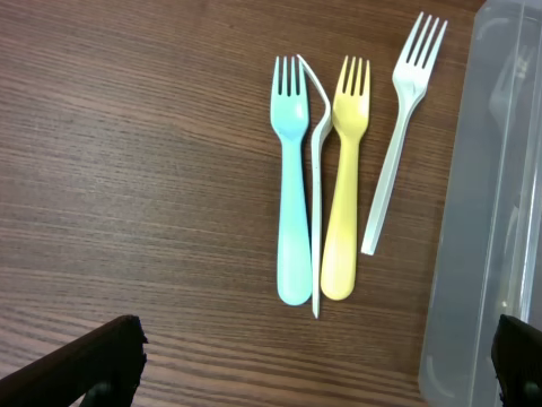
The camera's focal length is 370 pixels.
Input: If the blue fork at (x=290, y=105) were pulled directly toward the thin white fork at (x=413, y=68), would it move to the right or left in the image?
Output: right
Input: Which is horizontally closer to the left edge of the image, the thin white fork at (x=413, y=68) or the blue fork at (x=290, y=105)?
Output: the blue fork
